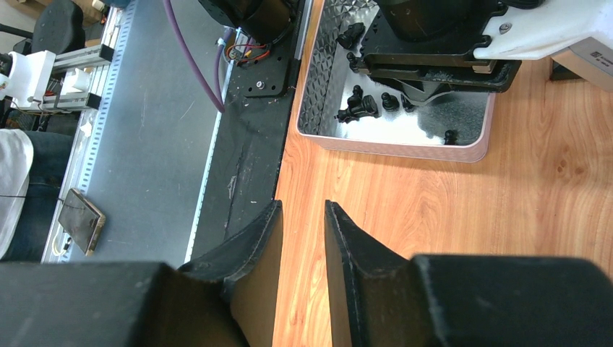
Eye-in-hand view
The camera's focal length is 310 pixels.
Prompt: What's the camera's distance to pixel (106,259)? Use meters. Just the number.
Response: 0.535

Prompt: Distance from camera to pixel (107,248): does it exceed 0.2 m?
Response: yes

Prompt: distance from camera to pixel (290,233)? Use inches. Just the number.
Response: 14.0

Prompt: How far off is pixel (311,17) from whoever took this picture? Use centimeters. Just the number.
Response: 40.4

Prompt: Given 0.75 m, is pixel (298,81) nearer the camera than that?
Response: yes

